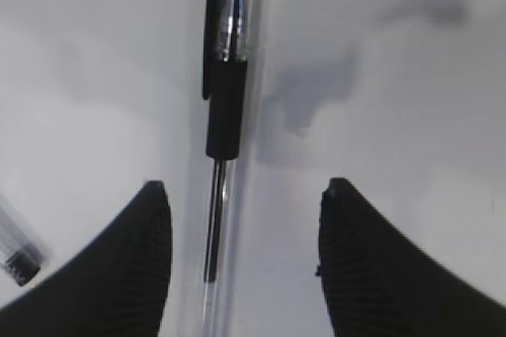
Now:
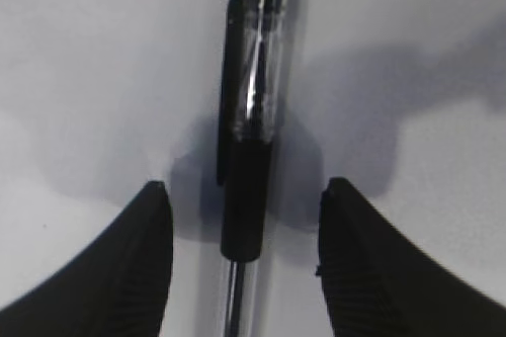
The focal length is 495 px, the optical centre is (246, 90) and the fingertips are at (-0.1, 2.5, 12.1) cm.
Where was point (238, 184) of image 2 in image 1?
[220, 98]
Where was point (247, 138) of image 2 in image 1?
[226, 56]
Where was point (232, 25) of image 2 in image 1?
out of view
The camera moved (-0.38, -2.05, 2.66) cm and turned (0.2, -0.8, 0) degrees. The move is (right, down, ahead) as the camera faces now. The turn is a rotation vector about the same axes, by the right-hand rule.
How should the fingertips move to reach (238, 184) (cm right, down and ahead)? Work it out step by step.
In image 1: (220, 98)
Lens distortion: small
With the camera's turn undone = (220, 98) rotated by (-0.2, 0.8, 0) degrees = (227, 100)
Parallax in y = 100 − 184 = -84 px
Pixels from centre = 100 − 90 = 10 px
Depth = (focal length × move down − pixels from centre × move ahead) ÷ parallax = (495 × (-2.05) − 10 × 2.66) ÷ (-84) = (-1014.75 − 26.6) ÷ (-84) = -1041.35 ÷ (-84) = 12.4 cm
Right of the camera = (x − centre x) × depth ÷ focal length = (238 − 246) × 12.4 ÷ 495 = -0.2 cm
Down from the camera = (y − centre y) × depth ÷ focal length = (184 − 90) × 12.4 ÷ 495 = 2.4 cm
Offset = (right, down, depth) − fingertips = (-0.2, 2.4, 12.4) − (-0.1, 2.5, 12.1) = (-0.1, -0.1, 0.3) cm
Would closing now pinch that exact spot? yes
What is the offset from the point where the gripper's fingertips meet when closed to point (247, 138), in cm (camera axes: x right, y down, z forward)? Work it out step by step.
In image 1: (226, 56)
Lens distortion: small
With the camera's turn undone = (226, 56) rotated by (-0.2, 0.8, 0) degrees = (233, 58)
Parallax in y = 58 − 138 = -80 px
Pixels from centre = 58 − 90 = -32 px
Depth = (focal length × move down − pixels from centre × move ahead) ÷ parallax = (495 × (-2.05) − (-32) × 2.66) ÷ (-80) = (-1014.75 − (-85.12)) ÷ (-80) = -929.63 ÷ (-80) = 11.6 cm
Right of the camera = (x − centre x) × depth ÷ focal length = (247 − 246) × 11.6 ÷ 495 = 0.0 cm
Down from the camera = (y − centre y) × depth ÷ focal length = (138 − 90) × 11.6 ÷ 495 = 1.1 cm
Offset = (right, down, depth) − fingertips = (0.0, 1.1, 11.6) − (-0.1, 2.5, 12.1) = (0.1, -1.4, -0.5) cm
Would closing now pinch that exact spot? maybe
